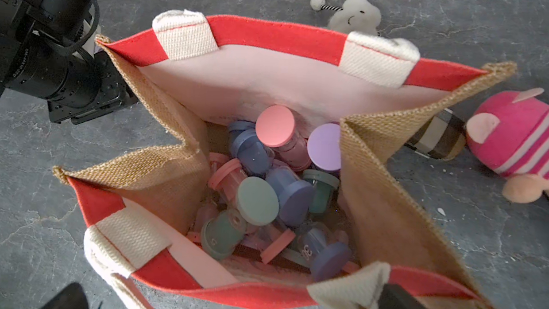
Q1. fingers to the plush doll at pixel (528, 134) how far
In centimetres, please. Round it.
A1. 35

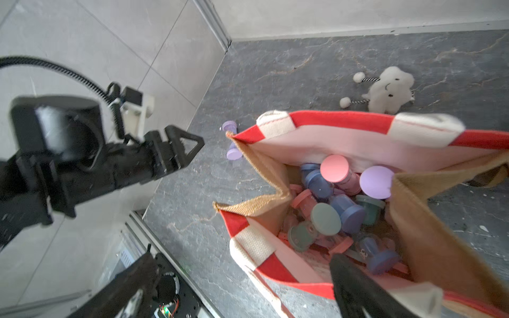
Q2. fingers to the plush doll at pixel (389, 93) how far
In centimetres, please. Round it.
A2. 40

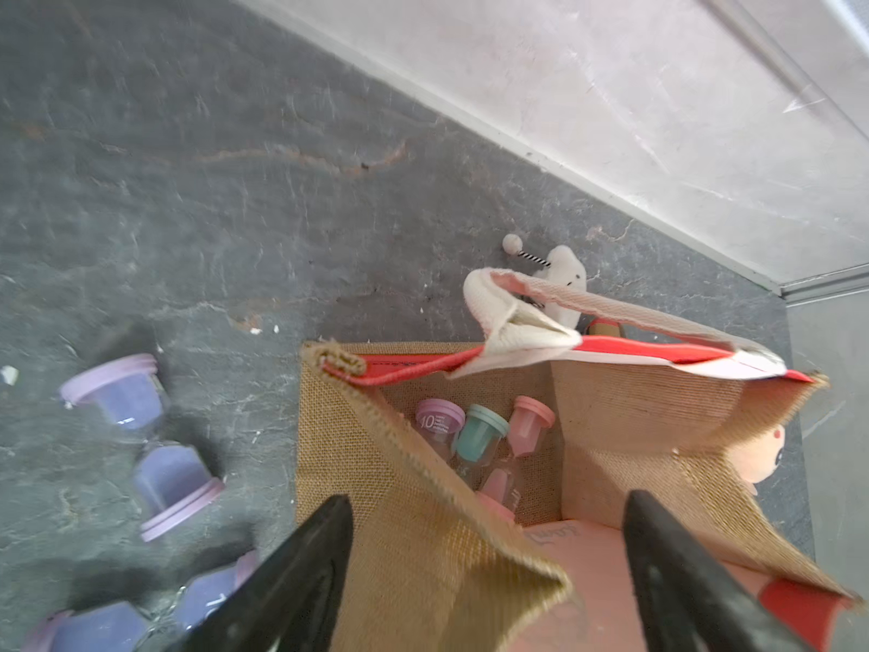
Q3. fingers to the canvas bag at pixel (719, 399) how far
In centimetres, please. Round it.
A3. 17

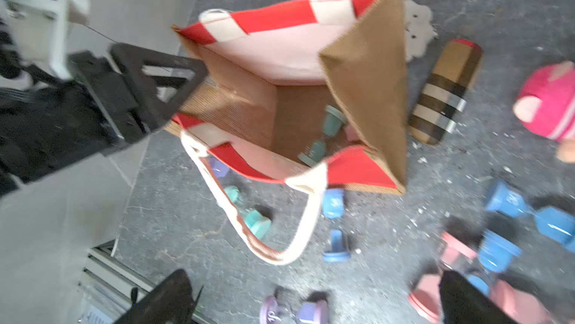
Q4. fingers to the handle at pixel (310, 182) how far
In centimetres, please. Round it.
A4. 10

